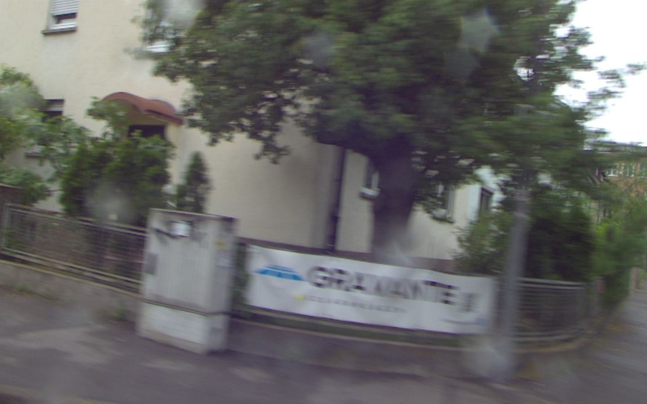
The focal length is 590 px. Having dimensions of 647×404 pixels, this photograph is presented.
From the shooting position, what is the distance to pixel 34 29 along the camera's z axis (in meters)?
13.5

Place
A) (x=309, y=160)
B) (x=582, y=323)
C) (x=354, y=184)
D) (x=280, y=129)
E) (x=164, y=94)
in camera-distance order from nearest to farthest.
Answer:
(x=582, y=323) → (x=280, y=129) → (x=309, y=160) → (x=354, y=184) → (x=164, y=94)

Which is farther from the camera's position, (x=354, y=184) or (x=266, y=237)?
(x=354, y=184)

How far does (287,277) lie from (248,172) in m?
4.83

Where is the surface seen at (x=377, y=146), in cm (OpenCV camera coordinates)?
(53, -53, 589)

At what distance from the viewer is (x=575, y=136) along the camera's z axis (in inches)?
269

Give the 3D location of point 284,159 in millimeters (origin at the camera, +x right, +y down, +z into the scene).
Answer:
(-656, -685, 9818)

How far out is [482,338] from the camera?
6.29m

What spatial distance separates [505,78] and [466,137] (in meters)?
0.71

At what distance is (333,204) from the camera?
32.6 ft

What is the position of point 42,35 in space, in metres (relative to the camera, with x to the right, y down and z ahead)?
(-6.43, -3.67, 13.32)

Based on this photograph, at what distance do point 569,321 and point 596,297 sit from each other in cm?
279

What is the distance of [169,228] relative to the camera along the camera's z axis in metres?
5.55

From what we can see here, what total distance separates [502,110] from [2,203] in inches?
247

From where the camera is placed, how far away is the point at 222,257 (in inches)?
212

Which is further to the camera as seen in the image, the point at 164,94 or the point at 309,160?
the point at 164,94

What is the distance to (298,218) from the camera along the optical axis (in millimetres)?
9567

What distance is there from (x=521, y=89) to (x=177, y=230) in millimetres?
4263

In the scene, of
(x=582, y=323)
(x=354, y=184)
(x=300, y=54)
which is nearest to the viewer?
(x=300, y=54)

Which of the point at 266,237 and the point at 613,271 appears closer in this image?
the point at 266,237

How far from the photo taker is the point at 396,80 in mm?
5102

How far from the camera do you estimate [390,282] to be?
557 centimetres

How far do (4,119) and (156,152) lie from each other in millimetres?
5429
